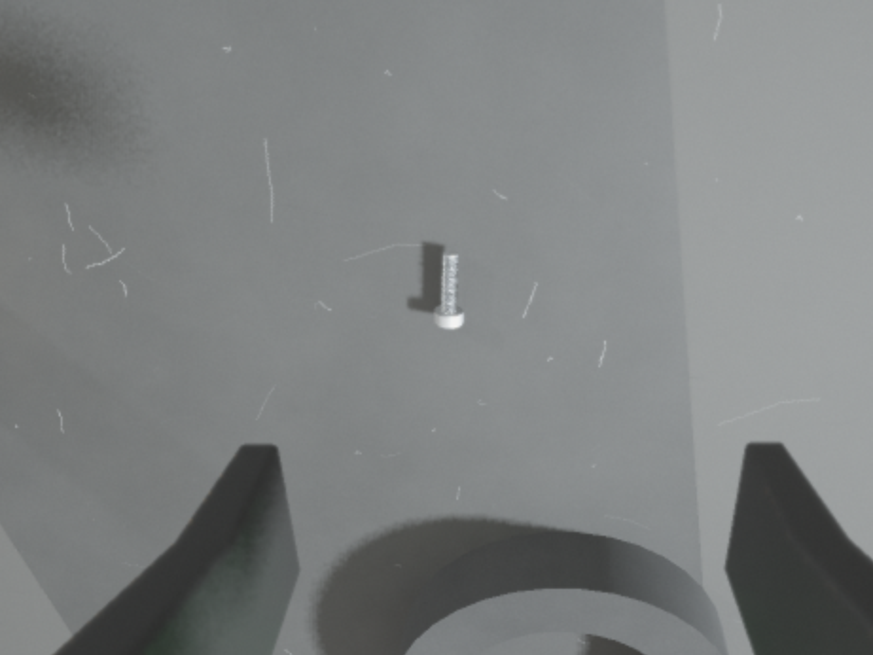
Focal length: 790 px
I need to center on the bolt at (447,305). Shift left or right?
Left
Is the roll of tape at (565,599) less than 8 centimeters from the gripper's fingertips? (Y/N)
N
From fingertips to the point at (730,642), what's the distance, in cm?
19.5 centimeters
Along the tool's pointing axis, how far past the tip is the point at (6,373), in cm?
11.3 centimeters
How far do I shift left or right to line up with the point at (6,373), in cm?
14.6 centimeters left
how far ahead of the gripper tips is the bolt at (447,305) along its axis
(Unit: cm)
10.0 centimeters
